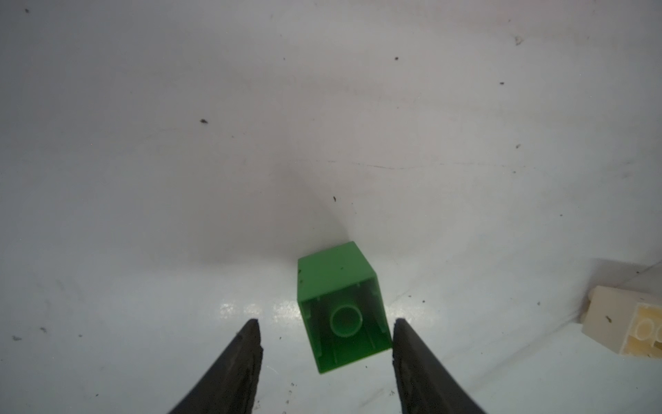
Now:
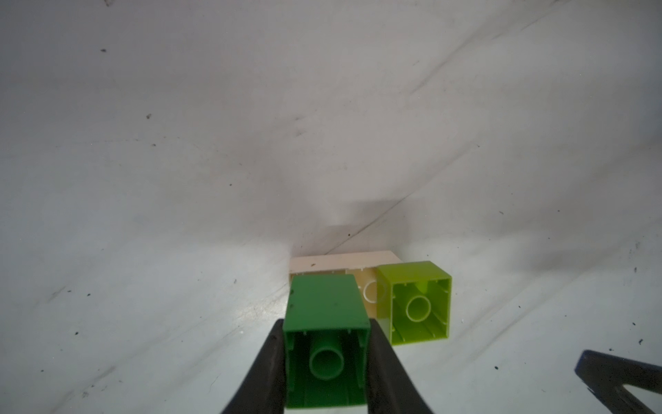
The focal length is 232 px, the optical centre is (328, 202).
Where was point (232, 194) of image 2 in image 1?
[560, 224]
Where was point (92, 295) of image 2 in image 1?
[426, 302]
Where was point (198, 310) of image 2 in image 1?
[502, 326]
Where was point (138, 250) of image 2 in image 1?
[473, 265]
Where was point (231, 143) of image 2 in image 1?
[572, 178]
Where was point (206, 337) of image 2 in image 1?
[500, 352]
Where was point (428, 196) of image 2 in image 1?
out of view
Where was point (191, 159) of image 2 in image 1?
[538, 188]
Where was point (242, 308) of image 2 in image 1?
[535, 328]
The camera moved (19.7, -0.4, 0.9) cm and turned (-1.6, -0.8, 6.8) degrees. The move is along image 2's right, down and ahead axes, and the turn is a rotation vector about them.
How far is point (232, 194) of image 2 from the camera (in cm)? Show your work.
Match in image 1: (560, 224)
Lens distortion: small
Without the rotation = (560, 224) rotated by (1.6, 0.8, -6.8) degrees = (567, 190)
Shift in x = 567 − 232 = 335 px
Pixels from centre = 567 − 328 = 239 px
Depth = (focal length × move right − pixels from centre × move ahead) ÷ shift = (232 × 19.7 − 239 × 0.9) ÷ 335 = (4570.4 − 215.1) ÷ 335 = 4355.3 ÷ 335 = 13.0 cm
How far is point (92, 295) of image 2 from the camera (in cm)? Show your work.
Match in image 1: (426, 302)
Lens distortion: small
Without the rotation = (426, 302) rotated by (1.6, 0.8, -6.8) degrees = (439, 283)
Shift in x = 439 − 92 = 347 px
Pixels from centre = 439 − 328 = 111 px
Depth = (focal length × move right − pixels from centre × move ahead) ÷ shift = (232 × 19.7 − 111 × 0.9) ÷ 347 = (4570.4 − 99.9) ÷ 347 = 4470.5 ÷ 347 = 12.9 cm
